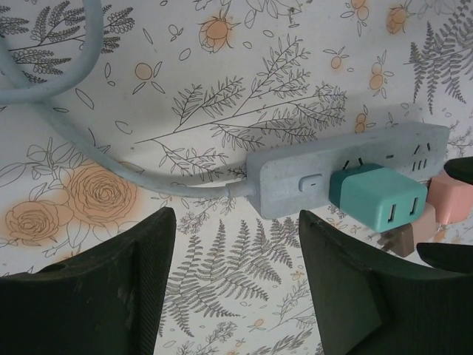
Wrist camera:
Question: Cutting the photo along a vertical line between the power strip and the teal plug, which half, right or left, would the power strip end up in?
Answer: left

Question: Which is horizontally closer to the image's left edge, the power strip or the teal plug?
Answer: the power strip

